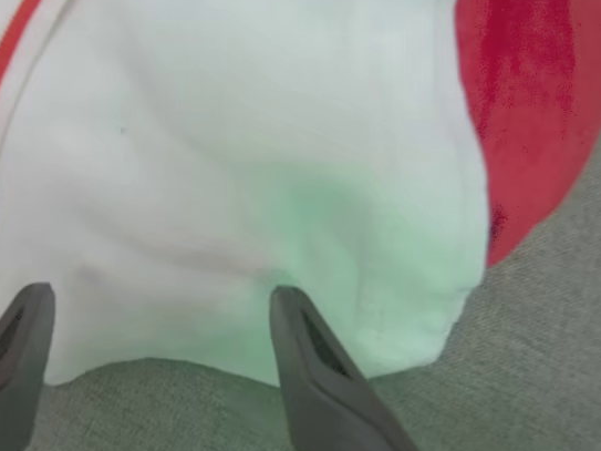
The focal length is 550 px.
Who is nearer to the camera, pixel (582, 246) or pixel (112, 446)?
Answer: Pixel (112, 446) is nearer.
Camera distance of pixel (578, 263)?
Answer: That's 170 mm.
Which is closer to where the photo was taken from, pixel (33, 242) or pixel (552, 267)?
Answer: That would be pixel (33, 242).
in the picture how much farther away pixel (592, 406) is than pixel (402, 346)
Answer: About 39 mm further away.
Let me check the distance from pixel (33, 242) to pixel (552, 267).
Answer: 136 mm or so.
